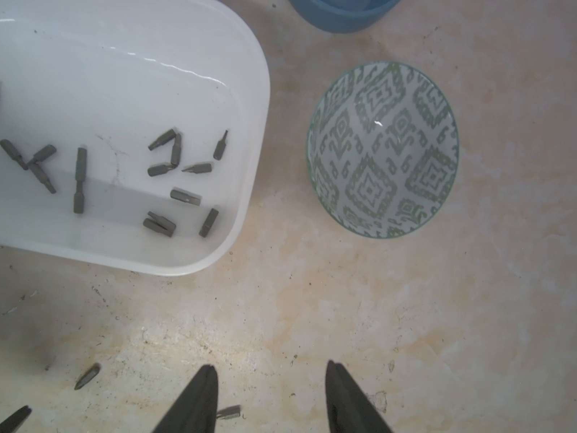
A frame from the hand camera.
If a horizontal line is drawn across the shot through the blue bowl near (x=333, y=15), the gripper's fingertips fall below it.
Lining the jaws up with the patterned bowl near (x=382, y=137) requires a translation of 3.6 in to the right and 2.2 in up.
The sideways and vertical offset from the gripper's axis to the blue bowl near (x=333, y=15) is 1.5 in to the right and 5.4 in up.
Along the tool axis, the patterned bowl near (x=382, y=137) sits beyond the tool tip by 6.6 in.
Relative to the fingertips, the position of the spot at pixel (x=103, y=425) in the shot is lower.
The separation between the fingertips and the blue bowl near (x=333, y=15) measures 8.7 in.
